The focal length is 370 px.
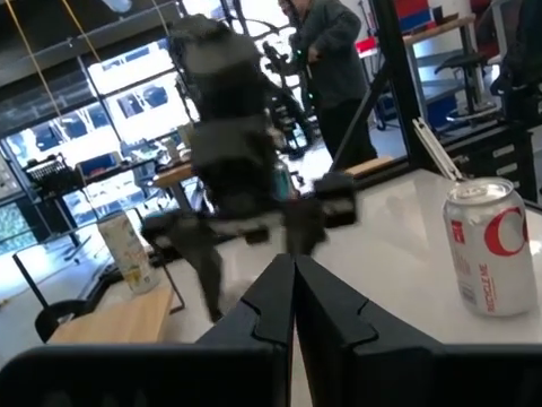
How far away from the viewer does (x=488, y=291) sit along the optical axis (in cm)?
34.4

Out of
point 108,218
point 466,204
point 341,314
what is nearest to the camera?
point 341,314

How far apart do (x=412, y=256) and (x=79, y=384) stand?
0.52 metres

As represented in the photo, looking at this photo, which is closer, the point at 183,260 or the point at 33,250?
the point at 183,260

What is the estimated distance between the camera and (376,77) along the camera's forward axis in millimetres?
752

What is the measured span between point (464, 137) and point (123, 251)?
763 millimetres

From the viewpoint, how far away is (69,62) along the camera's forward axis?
372.4 centimetres

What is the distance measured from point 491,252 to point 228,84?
0.879ft

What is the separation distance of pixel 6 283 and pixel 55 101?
1.93m

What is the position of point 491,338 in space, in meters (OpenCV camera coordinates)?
(0.201, 0.123, 0.337)

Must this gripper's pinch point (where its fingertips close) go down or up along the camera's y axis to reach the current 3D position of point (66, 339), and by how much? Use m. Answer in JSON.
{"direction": "down", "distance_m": 0.175}

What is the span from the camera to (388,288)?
45.6 centimetres

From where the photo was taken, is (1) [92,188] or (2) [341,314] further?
(1) [92,188]

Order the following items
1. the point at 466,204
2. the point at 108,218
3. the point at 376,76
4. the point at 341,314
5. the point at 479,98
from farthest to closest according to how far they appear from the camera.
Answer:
the point at 479,98, the point at 376,76, the point at 108,218, the point at 466,204, the point at 341,314

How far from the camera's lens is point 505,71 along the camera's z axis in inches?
31.64

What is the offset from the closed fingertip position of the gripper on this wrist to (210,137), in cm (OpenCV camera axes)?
(-5.2, -7.1, 16.9)

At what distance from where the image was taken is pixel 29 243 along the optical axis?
11.981 feet

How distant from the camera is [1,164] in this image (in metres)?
3.47

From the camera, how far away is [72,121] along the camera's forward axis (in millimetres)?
3814

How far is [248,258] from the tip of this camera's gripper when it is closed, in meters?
0.57

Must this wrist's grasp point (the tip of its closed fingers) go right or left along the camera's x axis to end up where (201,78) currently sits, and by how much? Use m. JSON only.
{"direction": "left", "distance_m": 0.055}

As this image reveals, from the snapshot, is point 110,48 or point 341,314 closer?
point 341,314

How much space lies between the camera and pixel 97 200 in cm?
362.0

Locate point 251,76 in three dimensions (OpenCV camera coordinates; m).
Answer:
(-0.015, -0.095, 0.273)

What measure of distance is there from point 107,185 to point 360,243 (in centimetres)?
351.4

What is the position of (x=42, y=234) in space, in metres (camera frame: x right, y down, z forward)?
(-2.358, 0.320, 3.654)

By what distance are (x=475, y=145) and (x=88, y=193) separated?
3.57 m
